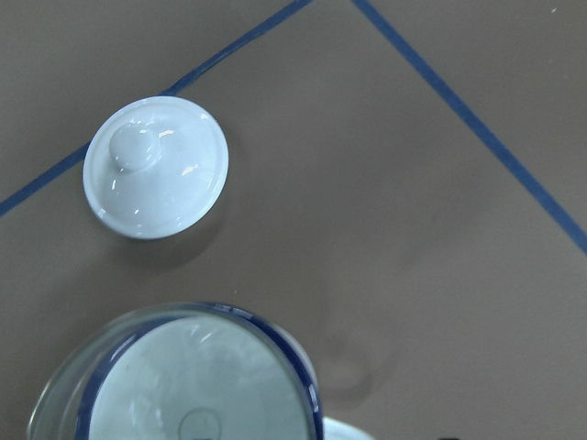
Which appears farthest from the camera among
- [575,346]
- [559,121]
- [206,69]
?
[206,69]

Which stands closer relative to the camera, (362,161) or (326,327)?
(326,327)

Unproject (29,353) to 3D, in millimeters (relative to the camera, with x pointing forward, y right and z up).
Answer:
(302, -188, -93)

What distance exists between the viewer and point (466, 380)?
0.887ft

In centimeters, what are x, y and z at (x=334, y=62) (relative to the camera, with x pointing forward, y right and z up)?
(33.2, 3.1, 12.4)

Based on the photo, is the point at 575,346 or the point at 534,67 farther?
the point at 534,67

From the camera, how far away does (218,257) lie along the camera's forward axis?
30.5 centimetres

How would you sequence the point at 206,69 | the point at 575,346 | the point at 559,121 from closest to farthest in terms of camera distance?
the point at 575,346 < the point at 559,121 < the point at 206,69

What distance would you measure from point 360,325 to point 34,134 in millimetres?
296

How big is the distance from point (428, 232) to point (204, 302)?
16.2 cm

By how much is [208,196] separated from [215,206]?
12 mm

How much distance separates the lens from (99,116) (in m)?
0.341

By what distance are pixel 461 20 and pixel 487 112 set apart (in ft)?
0.259

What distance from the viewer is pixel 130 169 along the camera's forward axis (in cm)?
29.0

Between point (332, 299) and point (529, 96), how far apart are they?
0.205m

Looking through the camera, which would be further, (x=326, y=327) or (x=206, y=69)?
(x=206, y=69)

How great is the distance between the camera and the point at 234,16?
1.152 feet

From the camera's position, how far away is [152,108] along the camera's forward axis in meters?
0.315

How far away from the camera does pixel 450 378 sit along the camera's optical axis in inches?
10.69

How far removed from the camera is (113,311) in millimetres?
304

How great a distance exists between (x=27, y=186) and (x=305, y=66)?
23.7 centimetres

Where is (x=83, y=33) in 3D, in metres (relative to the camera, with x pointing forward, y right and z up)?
(0.362, -0.180, 0.161)

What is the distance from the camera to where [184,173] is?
30.1 cm
